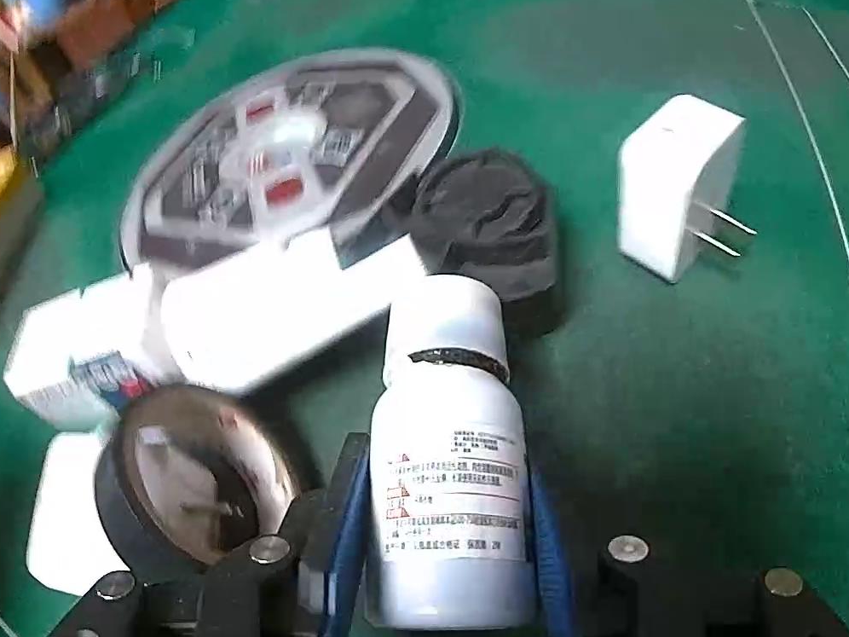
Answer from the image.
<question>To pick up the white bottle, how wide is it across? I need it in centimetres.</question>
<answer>Approximately 2.9cm.</answer>
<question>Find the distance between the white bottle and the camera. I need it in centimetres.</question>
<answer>Approximately 8.2cm.</answer>
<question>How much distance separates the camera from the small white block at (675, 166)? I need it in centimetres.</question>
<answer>Approximately 12.6cm.</answer>
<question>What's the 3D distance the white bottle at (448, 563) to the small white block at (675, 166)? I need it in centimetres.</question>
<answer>Approximately 11.0cm.</answer>
